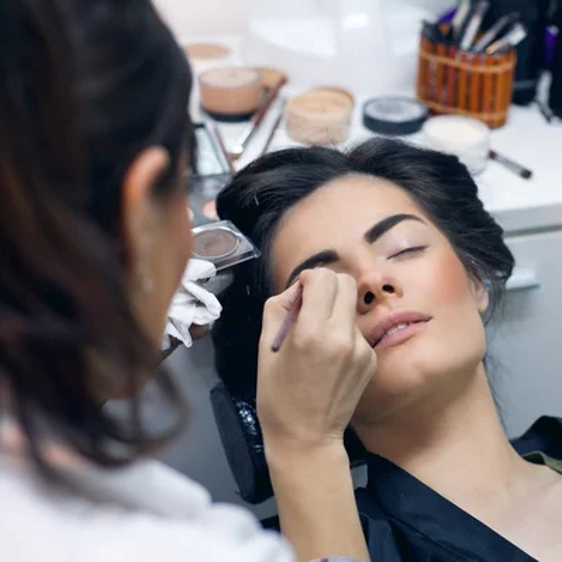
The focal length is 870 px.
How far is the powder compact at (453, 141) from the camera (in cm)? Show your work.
Edge pixels: (425, 121), (487, 161)
Physical span: about 10.6 cm
Span in the image = sqrt((487 - 425)^2 + (161 - 121)^2) = 74 px
Depth = focal length * physical span / span in the image = 870 * 10.6 / 74 = 124.6 cm
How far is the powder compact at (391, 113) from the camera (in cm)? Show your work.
Edge pixels: (361, 114), (428, 114)
Physical span: about 10.3 cm
Span in the image = 428 - 361 = 67 px
Depth = focal length * physical span / span in the image = 870 * 10.3 / 67 = 133.7 cm
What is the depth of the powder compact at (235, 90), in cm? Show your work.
Edge pixels: (198, 92), (265, 92)
Physical span: about 10.3 cm
Span in the image = 265 - 198 = 67 px
Depth = focal length * physical span / span in the image = 870 * 10.3 / 67 = 133.7 cm
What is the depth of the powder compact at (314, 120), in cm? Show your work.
Edge pixels: (283, 116), (351, 116)
Physical span: about 10.0 cm
Span in the image = 351 - 283 = 68 px
Depth = focal length * physical span / span in the image = 870 * 10.0 / 68 = 127.9 cm
